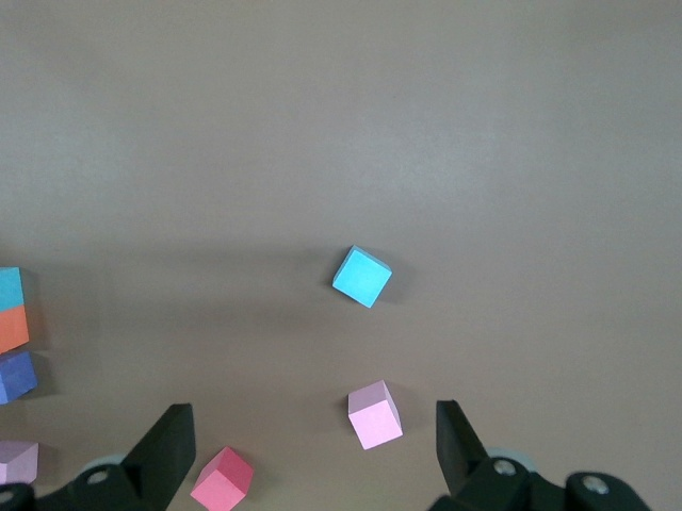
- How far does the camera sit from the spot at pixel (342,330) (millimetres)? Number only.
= 627
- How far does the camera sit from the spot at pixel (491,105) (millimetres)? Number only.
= 579
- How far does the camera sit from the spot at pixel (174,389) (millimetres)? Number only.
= 642
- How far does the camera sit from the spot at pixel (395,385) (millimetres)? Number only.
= 638
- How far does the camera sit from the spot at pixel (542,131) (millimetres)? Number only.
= 584
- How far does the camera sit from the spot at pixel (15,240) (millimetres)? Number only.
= 611
